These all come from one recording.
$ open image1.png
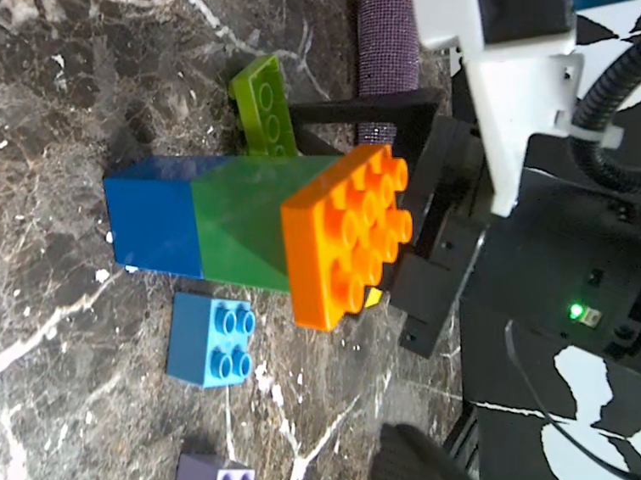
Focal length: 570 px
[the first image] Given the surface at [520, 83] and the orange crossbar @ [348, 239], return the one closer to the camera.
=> The orange crossbar @ [348, 239].
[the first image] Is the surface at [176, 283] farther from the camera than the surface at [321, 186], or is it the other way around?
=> The surface at [176, 283].
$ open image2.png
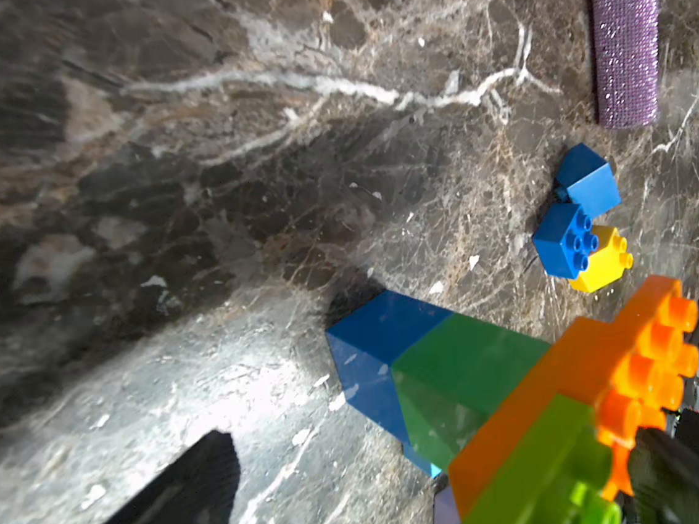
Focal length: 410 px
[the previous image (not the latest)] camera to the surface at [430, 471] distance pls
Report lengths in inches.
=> Around 3.8 inches.
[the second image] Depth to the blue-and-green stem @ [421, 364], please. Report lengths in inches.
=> Around 5.2 inches.
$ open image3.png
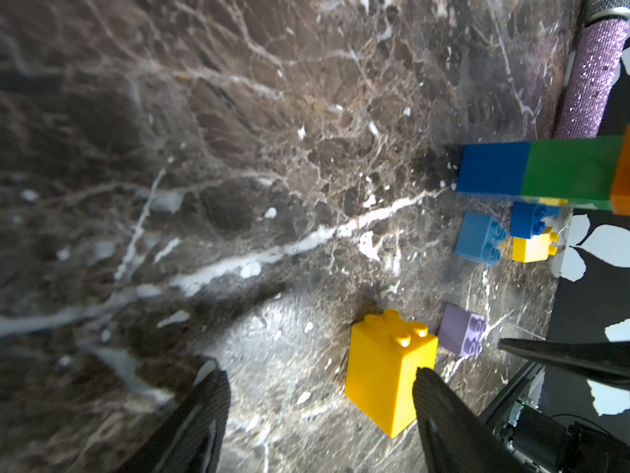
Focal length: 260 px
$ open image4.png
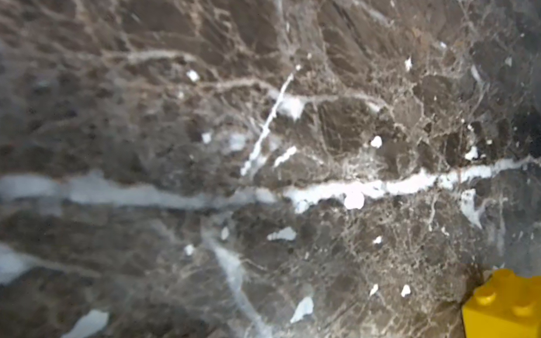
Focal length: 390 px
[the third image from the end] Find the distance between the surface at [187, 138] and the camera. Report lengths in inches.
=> Around 5.1 inches.
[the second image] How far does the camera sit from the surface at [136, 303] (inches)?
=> Around 5.1 inches.
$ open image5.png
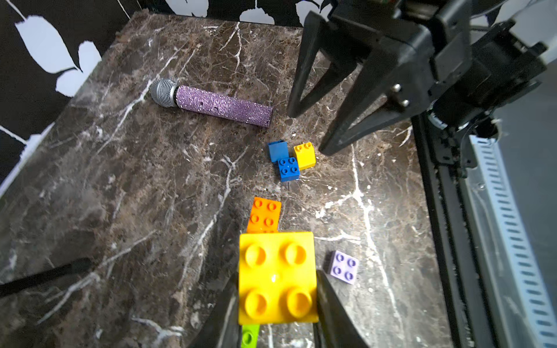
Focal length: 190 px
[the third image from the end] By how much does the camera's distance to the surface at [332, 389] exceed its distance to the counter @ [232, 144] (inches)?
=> Around 2.2 inches.
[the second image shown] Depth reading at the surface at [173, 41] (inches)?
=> Around 4.8 inches.
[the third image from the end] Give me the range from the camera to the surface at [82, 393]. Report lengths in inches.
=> Around 2.9 inches.
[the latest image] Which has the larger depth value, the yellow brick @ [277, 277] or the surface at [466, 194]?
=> The surface at [466, 194].
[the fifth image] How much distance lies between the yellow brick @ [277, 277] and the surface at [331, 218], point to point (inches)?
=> Around 9.9 inches.
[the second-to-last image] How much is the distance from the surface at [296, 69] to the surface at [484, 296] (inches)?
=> Around 4.5 inches.
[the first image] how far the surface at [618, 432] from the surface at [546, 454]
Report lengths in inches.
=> Around 3.0 inches.
